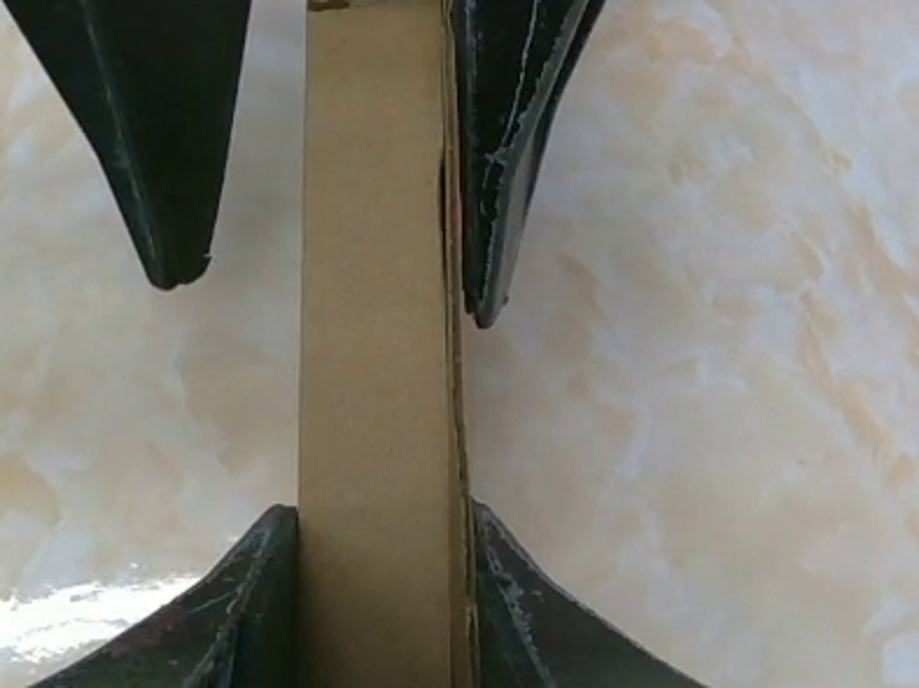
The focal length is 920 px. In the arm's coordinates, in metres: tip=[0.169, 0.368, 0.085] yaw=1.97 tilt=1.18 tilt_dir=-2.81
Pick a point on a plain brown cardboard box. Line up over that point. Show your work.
Plain brown cardboard box: at (388, 661)
Spot straight below the gripper: (382, 530)
Error right in the picture: about -0.001 m
Error up in the picture: about -0.021 m
Picture right, in the arm's axes = (cos(yaw), sin(yaw)) = (cos(1.97), sin(1.97)) = (-0.389, 0.921)
Picture up, in the arm's axes = (-sin(yaw), cos(yaw)) = (-0.921, -0.389)
Move = error right * picture right + error up * picture up = -0.001 * (-0.389, 0.921) + (-0.021) * (-0.921, -0.389) = (0.020, 0.007) m
Goal = tip + move = (0.169, 0.368) + (0.020, 0.007) = (0.189, 0.375) m
Distance to move = sqrt(0.020^2 + 0.007^2) = 0.021 m
Lined up before the move (within 0.02 m)? 0.021 >= 0.02, so no
